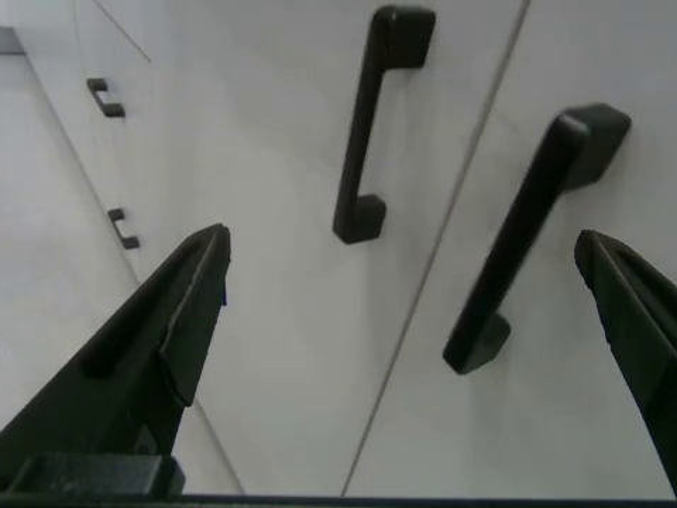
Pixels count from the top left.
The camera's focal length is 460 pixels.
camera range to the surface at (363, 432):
0.288 m
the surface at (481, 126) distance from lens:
0.163 m
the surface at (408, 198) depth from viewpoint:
0.203 m
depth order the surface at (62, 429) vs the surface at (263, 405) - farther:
The surface at (263, 405)
